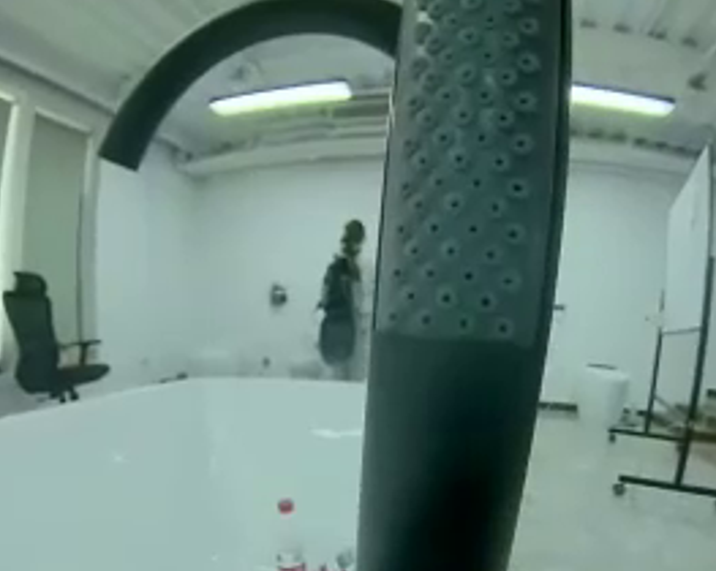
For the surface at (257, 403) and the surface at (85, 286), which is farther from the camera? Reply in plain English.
The more distant is the surface at (85, 286).
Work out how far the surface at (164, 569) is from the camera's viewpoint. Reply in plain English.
665 mm or so.
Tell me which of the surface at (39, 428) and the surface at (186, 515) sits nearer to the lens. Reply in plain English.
That's the surface at (39, 428).
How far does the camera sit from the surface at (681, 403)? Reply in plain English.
Its depth is about 3476 mm.
